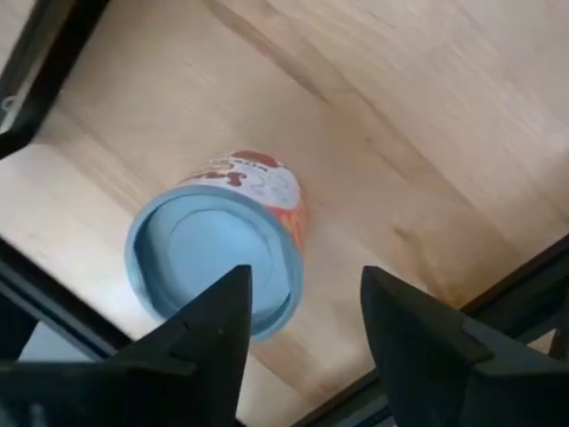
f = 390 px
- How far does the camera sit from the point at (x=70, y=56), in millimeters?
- ~172 mm
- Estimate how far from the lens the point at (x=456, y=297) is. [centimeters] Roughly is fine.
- ~19 cm
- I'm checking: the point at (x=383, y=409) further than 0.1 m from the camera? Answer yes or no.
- Yes
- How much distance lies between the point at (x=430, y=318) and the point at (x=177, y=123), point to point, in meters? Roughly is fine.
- ~0.15 m
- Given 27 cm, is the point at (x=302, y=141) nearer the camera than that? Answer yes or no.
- Yes
